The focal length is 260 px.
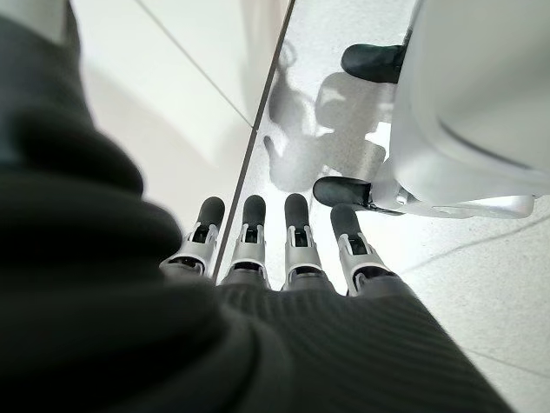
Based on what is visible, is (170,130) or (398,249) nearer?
(170,130)

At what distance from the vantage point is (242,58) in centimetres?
37.2

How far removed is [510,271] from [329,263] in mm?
287

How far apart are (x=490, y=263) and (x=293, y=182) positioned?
0.359 metres

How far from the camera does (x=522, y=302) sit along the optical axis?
44.6 cm

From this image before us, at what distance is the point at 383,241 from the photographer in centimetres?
49.2

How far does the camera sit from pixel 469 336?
45.9 cm

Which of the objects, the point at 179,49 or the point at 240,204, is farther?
the point at 240,204

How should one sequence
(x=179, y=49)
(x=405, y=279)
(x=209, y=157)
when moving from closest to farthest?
(x=179, y=49), (x=209, y=157), (x=405, y=279)

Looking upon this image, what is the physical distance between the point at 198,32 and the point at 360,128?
34.4cm

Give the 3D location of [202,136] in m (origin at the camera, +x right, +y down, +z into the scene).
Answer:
(-0.093, -0.090, 0.324)

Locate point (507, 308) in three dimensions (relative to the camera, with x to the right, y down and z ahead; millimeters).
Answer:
(381, 167, 450)

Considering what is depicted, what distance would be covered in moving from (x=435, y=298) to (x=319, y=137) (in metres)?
0.355

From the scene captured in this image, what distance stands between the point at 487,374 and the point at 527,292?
0.499 feet

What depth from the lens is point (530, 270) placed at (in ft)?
1.467

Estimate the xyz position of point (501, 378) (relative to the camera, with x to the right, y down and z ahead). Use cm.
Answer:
(37.5, 28.6, 44.6)

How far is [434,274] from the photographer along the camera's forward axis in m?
0.474

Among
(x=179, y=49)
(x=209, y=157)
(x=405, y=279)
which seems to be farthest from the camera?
(x=405, y=279)

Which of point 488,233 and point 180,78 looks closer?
point 180,78

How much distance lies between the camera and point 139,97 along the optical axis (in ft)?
0.707

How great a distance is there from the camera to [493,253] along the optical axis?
1.506 feet

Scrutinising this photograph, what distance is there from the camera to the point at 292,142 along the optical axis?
53.0 centimetres

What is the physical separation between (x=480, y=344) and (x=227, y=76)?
585mm
